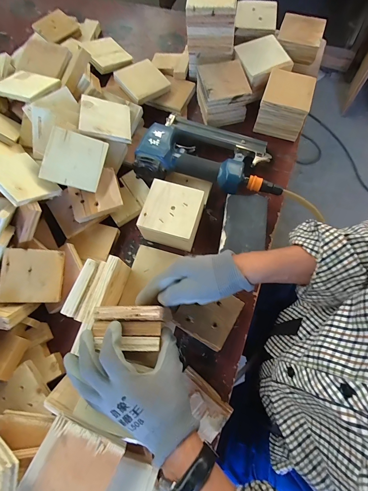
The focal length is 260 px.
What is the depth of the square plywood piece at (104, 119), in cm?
47.4
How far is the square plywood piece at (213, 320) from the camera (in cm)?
42.2
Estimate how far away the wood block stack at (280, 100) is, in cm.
52.3
